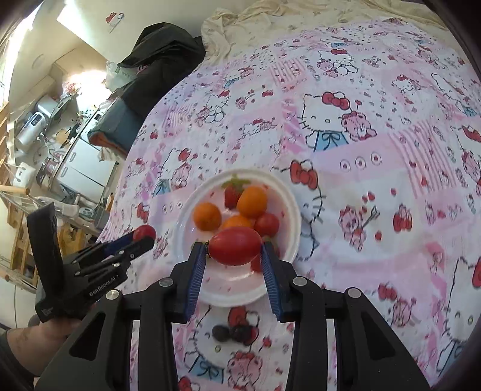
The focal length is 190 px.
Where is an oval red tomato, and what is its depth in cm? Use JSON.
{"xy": [234, 246], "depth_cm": 12.1}
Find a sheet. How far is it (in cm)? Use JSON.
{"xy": [364, 117], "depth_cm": 20.1}
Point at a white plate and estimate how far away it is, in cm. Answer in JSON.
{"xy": [226, 285], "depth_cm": 22.8}
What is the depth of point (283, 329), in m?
0.17
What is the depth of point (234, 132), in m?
0.35
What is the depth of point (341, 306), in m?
0.06
